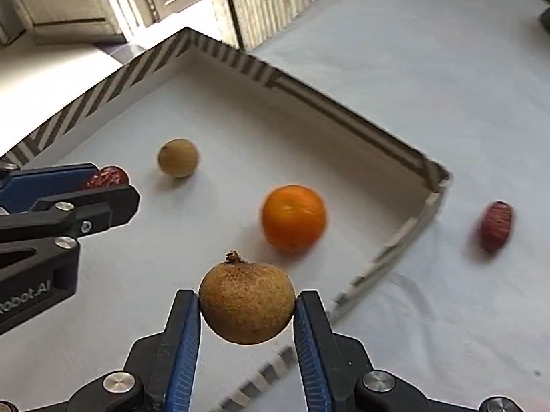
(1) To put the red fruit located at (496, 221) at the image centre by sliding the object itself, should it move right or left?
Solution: left
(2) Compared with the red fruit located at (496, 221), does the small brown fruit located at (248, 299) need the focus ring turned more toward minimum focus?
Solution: yes
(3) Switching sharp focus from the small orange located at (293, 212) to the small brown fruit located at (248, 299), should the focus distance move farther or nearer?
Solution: nearer
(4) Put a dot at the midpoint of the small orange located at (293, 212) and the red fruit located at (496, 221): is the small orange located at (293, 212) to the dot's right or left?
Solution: left
